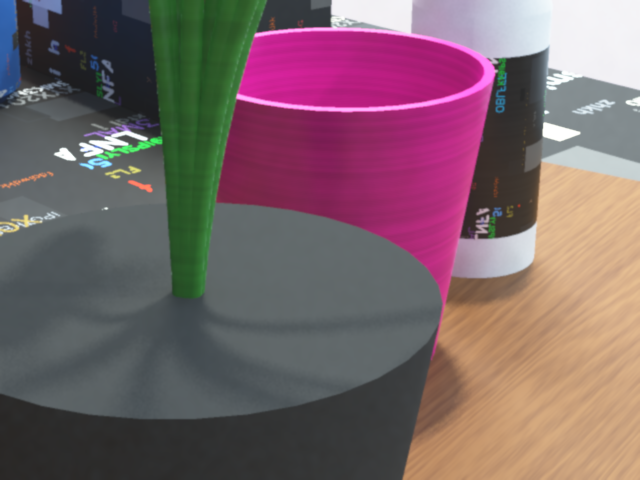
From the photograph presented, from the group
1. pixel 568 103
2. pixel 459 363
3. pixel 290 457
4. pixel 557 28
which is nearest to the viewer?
pixel 290 457

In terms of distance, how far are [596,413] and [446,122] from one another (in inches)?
3.90

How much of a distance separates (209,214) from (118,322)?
0.03 m

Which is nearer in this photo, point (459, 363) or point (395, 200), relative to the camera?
point (395, 200)

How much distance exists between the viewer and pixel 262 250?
0.32 m

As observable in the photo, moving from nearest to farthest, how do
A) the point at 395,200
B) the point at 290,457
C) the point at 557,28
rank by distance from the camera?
1. the point at 290,457
2. the point at 395,200
3. the point at 557,28

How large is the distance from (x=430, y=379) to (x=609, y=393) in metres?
0.06

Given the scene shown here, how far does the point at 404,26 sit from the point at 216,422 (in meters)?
2.96

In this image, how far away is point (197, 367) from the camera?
0.27 metres

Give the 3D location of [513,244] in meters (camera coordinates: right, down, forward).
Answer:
(0.069, 0.002, 0.536)

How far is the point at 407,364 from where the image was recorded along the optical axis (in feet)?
0.89

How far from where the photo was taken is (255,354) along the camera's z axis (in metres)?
0.27

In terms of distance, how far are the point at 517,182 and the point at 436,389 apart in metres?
0.10

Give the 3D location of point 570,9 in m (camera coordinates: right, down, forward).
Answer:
(0.504, -0.464, 3.021)

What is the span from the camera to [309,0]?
71.7 cm

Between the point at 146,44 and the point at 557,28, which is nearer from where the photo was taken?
the point at 146,44

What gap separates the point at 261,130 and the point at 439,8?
11.5 cm

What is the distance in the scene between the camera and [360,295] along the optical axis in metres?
0.30

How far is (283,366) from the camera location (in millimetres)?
269

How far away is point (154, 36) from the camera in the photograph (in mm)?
277

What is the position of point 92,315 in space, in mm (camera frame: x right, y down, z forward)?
(-44, 14, 287)

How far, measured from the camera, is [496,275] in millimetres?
537

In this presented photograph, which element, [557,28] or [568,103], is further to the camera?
[557,28]
